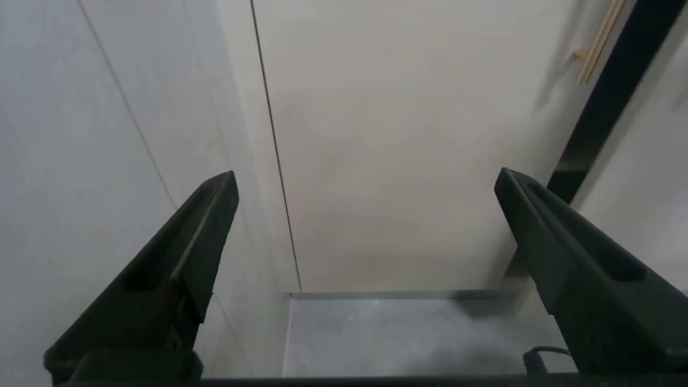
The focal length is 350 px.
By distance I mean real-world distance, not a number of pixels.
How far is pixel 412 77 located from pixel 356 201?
0.230m

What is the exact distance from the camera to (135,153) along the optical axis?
0.230 metres

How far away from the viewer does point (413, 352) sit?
69.4 centimetres

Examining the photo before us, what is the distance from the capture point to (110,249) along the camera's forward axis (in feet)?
0.665

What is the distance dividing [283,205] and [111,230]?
0.410 m

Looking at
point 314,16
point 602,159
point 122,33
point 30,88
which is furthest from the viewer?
point 602,159

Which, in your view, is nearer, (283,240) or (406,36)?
(406,36)

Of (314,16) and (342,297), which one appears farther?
(342,297)

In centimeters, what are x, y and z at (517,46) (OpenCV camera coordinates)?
(21.8, -19.1, 42.9)

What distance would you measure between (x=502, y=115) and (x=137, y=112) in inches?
17.94

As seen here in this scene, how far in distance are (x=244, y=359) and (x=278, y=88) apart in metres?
0.360

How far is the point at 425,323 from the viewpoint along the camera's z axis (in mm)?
739

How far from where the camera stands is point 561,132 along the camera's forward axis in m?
0.516

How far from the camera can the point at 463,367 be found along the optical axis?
2.229 ft

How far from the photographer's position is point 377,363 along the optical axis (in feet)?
2.214

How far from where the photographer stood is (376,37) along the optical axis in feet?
1.375

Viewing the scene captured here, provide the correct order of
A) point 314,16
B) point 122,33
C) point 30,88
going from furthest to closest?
1. point 314,16
2. point 122,33
3. point 30,88

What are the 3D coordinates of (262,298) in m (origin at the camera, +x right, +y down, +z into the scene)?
(-0.129, 0.158, 0.558)

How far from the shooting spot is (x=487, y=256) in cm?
70.8

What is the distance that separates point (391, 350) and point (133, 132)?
626mm

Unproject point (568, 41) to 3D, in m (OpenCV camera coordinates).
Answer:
(0.279, -0.196, 0.425)

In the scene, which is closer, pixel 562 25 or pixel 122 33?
pixel 122 33

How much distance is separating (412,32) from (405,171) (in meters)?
0.213
